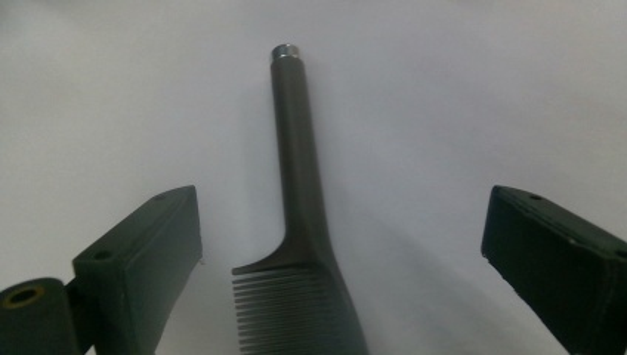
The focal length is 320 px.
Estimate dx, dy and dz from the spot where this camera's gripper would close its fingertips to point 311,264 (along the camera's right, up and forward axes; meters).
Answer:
(-0.010, -0.032, 0.028)

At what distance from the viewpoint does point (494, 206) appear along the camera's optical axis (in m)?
0.089

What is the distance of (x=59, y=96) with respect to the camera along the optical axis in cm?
21.1

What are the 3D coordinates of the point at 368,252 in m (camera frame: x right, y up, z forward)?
(0.025, -0.033, 0.142)

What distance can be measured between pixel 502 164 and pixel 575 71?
66 mm

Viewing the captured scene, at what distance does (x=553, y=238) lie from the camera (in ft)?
0.227

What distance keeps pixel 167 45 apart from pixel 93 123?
69 mm

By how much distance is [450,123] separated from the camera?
0.524 ft

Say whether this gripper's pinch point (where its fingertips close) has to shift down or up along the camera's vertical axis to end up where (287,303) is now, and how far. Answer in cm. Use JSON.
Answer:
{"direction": "down", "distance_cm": 4.8}

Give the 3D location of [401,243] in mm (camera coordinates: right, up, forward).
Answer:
(39, -29, 141)

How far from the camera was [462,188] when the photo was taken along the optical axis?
0.480 ft

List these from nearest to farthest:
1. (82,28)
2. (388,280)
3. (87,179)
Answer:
(388,280) < (87,179) < (82,28)

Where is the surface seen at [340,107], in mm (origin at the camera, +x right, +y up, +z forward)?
(15, 37, 174)

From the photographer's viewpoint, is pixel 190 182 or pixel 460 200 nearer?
pixel 460 200

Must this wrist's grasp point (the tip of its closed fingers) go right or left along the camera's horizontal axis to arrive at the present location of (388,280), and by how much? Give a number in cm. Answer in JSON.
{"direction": "right", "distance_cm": 2.3}

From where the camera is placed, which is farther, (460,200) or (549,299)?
(460,200)

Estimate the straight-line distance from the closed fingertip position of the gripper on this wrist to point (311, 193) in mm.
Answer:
39

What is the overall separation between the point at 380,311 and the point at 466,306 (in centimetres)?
3.4

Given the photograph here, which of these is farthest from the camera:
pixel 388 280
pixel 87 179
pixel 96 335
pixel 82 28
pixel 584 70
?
pixel 82 28

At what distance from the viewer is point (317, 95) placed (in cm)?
17.9

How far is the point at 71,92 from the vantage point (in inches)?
8.29

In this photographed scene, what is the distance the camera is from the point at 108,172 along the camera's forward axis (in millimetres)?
180

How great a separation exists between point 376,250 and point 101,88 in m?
0.200

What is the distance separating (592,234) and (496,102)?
0.111 meters

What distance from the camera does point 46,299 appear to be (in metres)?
0.053
